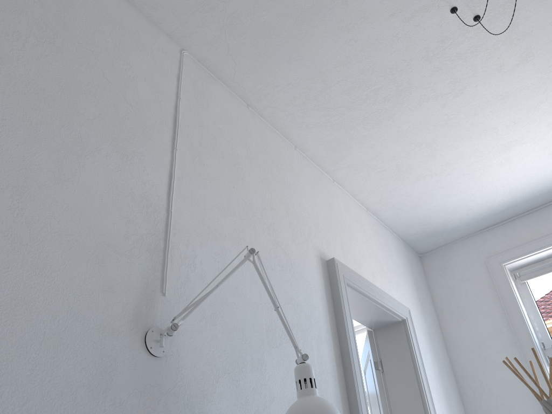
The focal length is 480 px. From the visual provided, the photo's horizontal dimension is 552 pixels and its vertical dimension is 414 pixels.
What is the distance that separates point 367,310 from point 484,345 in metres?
1.19

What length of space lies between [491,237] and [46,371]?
3.55m

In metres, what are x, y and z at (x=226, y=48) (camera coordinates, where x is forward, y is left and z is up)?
(2.41, 0.25, 0.82)

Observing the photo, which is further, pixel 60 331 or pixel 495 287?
pixel 495 287

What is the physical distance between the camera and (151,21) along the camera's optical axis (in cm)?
226

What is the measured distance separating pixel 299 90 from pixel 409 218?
5.21ft

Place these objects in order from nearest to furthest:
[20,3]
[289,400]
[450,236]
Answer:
[20,3] < [289,400] < [450,236]

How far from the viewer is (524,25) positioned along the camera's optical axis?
7.93 feet

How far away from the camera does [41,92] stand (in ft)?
5.01

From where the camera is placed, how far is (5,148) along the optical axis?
52.6 inches

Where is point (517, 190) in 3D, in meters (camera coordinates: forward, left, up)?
(3.54, -1.79, 0.15)

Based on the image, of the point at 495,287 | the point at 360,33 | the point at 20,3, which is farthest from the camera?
the point at 495,287

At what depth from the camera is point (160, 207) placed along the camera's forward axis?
68.9 inches

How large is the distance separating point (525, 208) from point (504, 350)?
3.62 ft

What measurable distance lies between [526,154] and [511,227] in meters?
0.80

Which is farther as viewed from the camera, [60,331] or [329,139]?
[329,139]

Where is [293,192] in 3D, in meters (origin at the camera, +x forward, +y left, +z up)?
(2.71, -0.10, 0.11)

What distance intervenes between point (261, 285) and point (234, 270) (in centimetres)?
36

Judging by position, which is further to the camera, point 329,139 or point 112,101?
point 329,139

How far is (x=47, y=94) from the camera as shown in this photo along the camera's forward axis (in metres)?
1.55

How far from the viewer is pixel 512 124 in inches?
117

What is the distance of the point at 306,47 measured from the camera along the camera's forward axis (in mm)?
2431

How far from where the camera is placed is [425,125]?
294 centimetres
